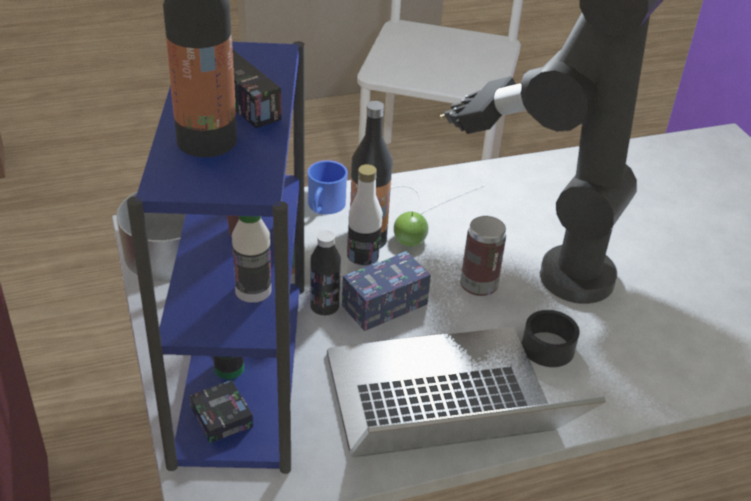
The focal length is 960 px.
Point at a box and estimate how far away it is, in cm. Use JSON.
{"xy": [220, 411], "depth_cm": 146.0}
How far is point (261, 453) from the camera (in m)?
1.44
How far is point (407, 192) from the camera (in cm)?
199.5
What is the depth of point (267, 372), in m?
1.56
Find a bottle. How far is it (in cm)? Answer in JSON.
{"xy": [325, 275], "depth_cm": 163.8}
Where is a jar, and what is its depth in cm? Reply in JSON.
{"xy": [483, 255], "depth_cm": 168.9}
